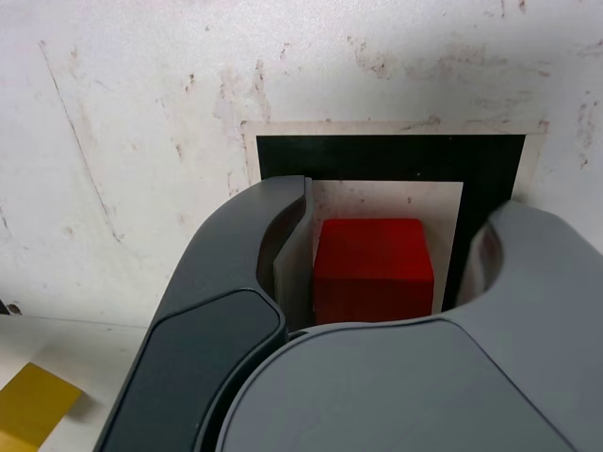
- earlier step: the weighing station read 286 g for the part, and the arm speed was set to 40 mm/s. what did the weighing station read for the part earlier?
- 286 g
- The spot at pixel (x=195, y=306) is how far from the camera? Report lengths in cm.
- 7.5 centimeters
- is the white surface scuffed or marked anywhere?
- yes, it's scuffed
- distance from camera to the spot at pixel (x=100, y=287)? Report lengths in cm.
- 19.9 centimeters
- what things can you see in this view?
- gripper, red cube, yellow block, black square outline, scuffed white surface
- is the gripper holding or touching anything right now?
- the red cube is between its open fingers, but it doesn't look clearly gripped.
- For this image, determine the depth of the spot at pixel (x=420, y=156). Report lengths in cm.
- 13.6 centimeters
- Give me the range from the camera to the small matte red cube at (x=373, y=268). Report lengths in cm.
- 12.0 centimeters
